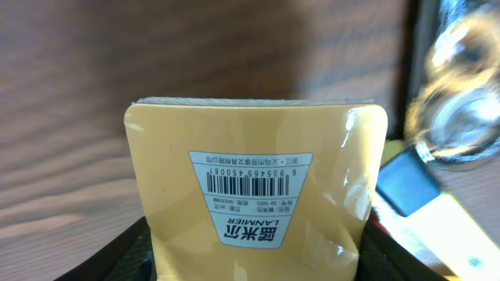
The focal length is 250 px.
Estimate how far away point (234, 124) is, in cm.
6.3
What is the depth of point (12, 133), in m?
0.12
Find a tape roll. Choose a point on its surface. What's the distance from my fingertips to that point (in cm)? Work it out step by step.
Where the fingertips would meet: pixel (249, 230), depth ~ 9.5 cm
Tape roll: pixel (462, 61), depth ~ 9.9 cm
Ahead = object depth - fingertip depth = 9.9 - 9.5 = 0.4 cm
Right of the fingertips ~ 8.4 cm
Down from the fingertips ~ -6.5 cm
Total distance = sqrt(ahead**2 + right**2 + down**2) = sqrt(0.4**2 + 8.4**2 + (-6.5)**2) = 10.6 cm
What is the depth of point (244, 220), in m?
0.07
